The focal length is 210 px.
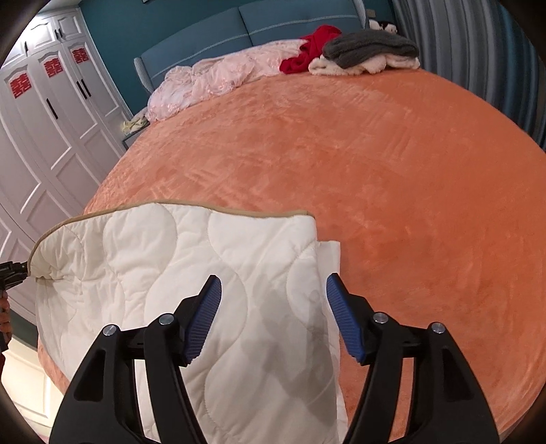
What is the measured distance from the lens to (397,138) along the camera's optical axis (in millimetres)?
334

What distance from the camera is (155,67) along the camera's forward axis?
1.164 meters

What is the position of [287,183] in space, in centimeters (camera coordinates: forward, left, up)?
(33.4, -2.3, 6.2)

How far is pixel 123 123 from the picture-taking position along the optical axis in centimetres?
151.9

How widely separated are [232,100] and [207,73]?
1.565 ft

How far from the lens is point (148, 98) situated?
1.445 m

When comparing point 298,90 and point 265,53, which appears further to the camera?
point 265,53

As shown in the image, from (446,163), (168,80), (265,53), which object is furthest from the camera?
(168,80)

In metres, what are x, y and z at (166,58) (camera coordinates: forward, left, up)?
(1.127, 0.850, 1.295)

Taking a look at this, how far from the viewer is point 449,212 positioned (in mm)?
207

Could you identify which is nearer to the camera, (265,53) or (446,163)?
(446,163)

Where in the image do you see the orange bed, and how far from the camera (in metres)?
[392, 178], 0.275 metres

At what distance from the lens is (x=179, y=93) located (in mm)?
1055

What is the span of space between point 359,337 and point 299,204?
0.239 m

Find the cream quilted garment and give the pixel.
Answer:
(191,273)

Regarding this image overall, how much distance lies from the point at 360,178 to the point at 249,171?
201mm

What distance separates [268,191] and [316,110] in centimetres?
32.2

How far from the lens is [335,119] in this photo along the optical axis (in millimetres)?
436

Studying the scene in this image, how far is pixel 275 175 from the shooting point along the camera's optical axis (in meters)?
0.358
